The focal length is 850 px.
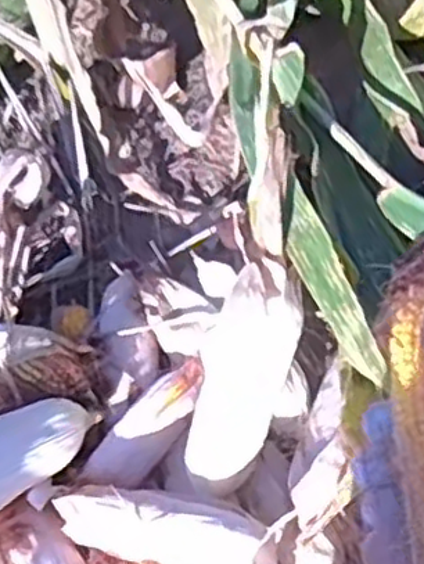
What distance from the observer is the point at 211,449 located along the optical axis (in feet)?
2.536

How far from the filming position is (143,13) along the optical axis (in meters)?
1.186

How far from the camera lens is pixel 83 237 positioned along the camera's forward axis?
3.241 feet

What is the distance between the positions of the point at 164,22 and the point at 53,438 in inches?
24.32

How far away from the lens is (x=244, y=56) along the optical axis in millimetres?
940

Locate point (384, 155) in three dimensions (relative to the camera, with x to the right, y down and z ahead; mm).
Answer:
(192, -137, 961)

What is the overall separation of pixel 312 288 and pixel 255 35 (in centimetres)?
29.6

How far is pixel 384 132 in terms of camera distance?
3.198ft

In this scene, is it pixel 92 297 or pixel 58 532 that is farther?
pixel 92 297

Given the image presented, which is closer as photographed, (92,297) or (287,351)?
(287,351)

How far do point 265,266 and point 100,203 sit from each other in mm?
290

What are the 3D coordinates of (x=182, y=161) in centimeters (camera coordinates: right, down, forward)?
(-3.2, -13.6, 103.4)

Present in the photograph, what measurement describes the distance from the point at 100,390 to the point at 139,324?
3.64 inches

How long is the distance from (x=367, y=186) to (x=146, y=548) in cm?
43.2

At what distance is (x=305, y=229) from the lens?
0.803 metres

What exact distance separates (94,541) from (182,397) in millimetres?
166

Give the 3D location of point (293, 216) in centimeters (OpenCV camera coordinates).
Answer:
(7.7, -6.0, 81.5)

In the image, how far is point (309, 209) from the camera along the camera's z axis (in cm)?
80.1

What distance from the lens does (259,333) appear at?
797mm

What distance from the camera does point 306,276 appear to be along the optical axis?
80.0 cm

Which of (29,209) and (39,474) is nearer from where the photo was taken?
(39,474)
